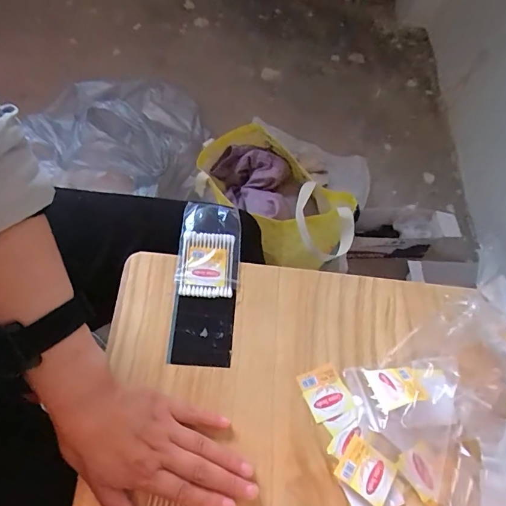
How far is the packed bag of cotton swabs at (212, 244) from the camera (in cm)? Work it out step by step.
Opposite edges: (214, 204), (203, 297)
True span ≈ 10.1 cm
Span in the image = √((214 − 203)² + (297 − 204)²) = 94 px
Focal length ≈ 400 px
Depth = focal length × true span ÷ span in the image = 400 × 10.1 ÷ 94 = 43.0 cm
